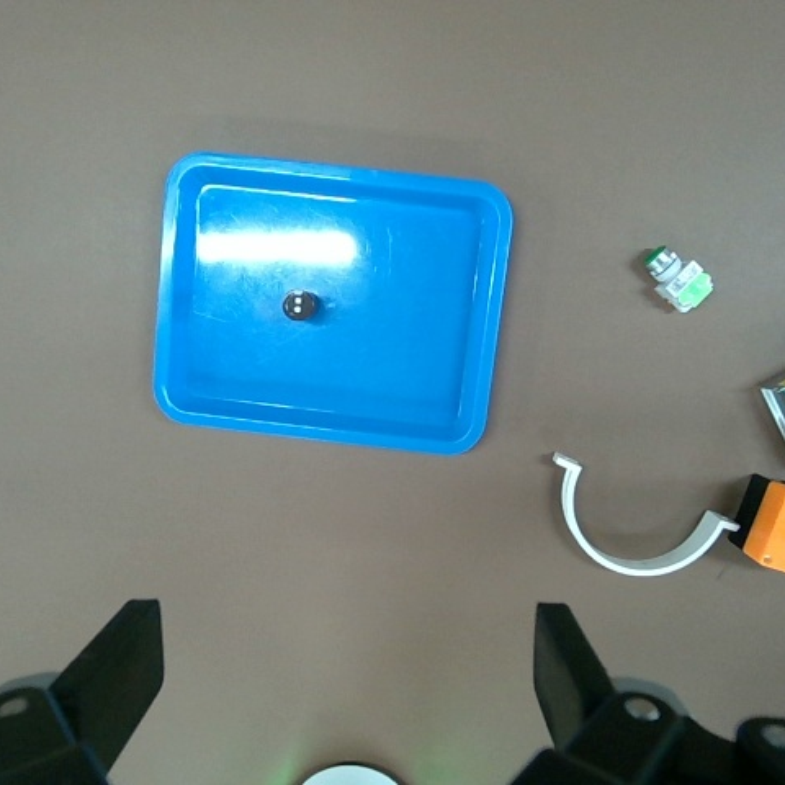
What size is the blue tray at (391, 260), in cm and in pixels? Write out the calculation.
True size ≈ 32.9 cm
Opposite edges: (160, 284), (497, 321)
Size in pixels = √((497 - 160)² + (321 - 284)²) = 339 px
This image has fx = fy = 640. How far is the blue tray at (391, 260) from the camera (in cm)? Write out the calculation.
Depth = focal length · true size / size in pixels = 640 · 32.9 / 339 = 62.1 cm
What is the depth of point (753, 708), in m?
0.688
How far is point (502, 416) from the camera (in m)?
0.650
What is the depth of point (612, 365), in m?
0.639
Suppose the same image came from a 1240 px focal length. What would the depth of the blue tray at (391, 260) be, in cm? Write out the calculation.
Depth = focal length · true size / size in pixels = 1240 · 32.9 / 339 = 120.3 cm
